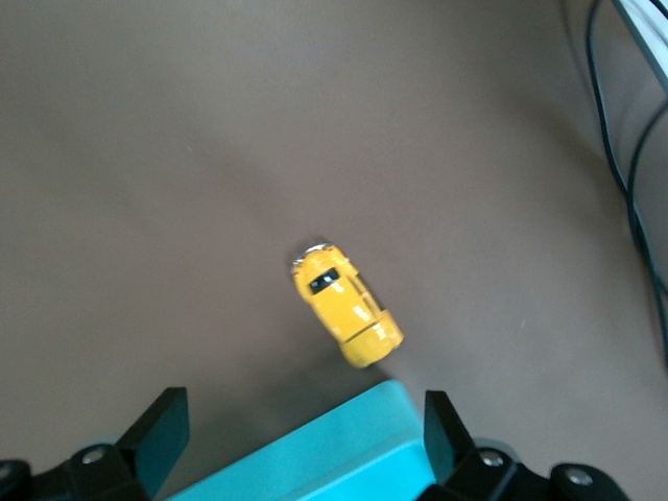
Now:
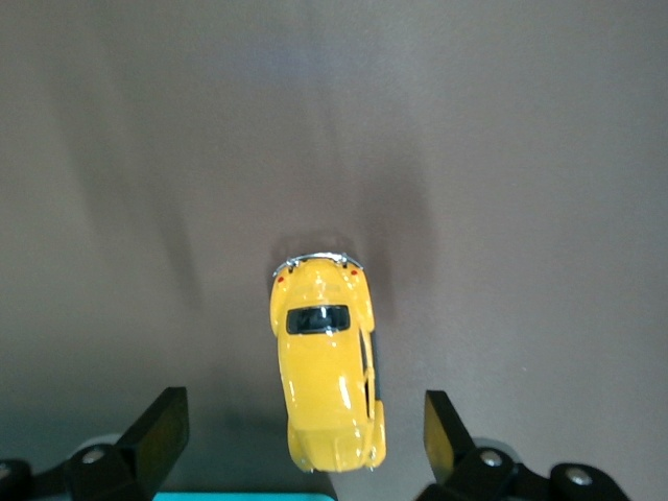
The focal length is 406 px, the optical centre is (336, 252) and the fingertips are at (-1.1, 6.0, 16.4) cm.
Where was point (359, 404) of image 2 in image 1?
[371, 315]
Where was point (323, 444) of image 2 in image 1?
[360, 344]
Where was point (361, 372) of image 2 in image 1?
[359, 296]
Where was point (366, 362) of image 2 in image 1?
[361, 290]
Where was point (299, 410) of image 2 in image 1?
[341, 335]
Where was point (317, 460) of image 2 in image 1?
[364, 356]
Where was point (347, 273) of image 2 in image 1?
[327, 252]
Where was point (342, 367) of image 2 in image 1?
[349, 297]
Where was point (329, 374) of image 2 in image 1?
[344, 304]
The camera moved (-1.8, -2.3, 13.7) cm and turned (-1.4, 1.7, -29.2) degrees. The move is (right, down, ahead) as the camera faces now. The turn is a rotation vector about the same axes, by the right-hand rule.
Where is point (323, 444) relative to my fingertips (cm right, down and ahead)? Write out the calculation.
In image 1: (360, 344)
Lens distortion: small
Without the rotation = (360, 344) rotated by (1.4, -1.7, 29.2) degrees = (303, 331)
Shift in y = 331 - 444 = -113 px
Pixels from centre = 331 - 252 = 79 px
Depth = (focal length · move down - pixels from centre · move ahead) / shift = (406 · (-2.3) - 79 · 13.7) / (-113) = (-933.8 - 1082.3) / (-113) = -2016.1 / (-113) = 17.8 cm
Right of the camera = (x - centre x) · depth / focal length = (323 - 336) · 17.8 / 406 = -0.6 cm
Down from the camera = (y - centre y) · depth / focal length = (444 - 252) · 17.8 / 406 = 8.4 cm
Offset = (right, down, depth) - fingertips = (-0.6, 8.4, 17.8) - (-1.1, 6.0, 16.4) = (0.5, 2.4, 1.4) cm
Would closing now pinch that exact spot? no
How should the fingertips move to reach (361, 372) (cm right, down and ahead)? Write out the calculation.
In image 1: (359, 296)
Lens distortion: small
Without the rotation = (359, 296) rotated by (1.4, -1.7, 29.2) degrees = (326, 289)
Shift in y = 289 - 372 = -83 px
Pixels from centre = 289 - 252 = 37 px
Depth = (focal length · move down - pixels from centre · move ahead) / shift = (406 · (-2.3) - 37 · 13.7) / (-83) = (-933.8 - 506.9) / (-83) = -1440.7 / (-83) = 17.4 cm
Right of the camera = (x - centre x) · depth / focal length = (361 - 336) · 17.4 / 406 = 1.1 cm
Down from the camera = (y - centre y) · depth / focal length = (372 - 252) · 17.4 / 406 = 5.1 cm
Offset = (right, down, depth) - fingertips = (1.1, 5.1, 17.4) - (-1.1, 6.0, 16.4) = (2.2, -0.9, 1.0) cm
Would closing now pinch that exact spot? maybe
